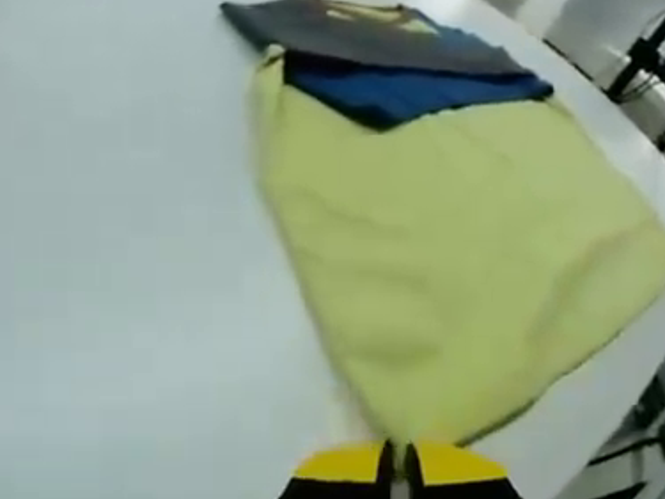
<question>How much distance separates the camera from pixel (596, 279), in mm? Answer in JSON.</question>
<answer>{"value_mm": 192}</answer>
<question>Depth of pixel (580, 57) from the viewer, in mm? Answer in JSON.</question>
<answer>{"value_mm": 3522}</answer>
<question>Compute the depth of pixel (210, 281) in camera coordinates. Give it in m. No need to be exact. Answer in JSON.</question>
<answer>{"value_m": 0.14}</answer>
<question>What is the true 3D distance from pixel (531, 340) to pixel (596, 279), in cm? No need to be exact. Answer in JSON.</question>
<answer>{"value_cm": 9}</answer>
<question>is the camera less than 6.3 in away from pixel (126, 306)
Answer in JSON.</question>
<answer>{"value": true}</answer>
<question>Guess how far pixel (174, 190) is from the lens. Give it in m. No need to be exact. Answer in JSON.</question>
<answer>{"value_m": 0.16}</answer>
